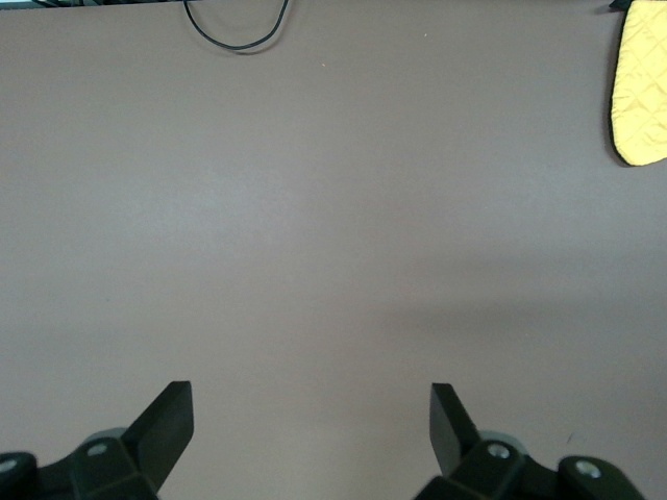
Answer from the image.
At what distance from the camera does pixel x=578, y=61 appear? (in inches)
23.0 inches
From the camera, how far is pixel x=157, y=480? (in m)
0.124 metres
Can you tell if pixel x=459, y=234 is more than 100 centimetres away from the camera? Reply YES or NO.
NO
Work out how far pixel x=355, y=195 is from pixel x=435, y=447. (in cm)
48.7 centimetres
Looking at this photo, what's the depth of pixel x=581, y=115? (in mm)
590 millimetres
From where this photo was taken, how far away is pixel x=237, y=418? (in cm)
63.1 centimetres
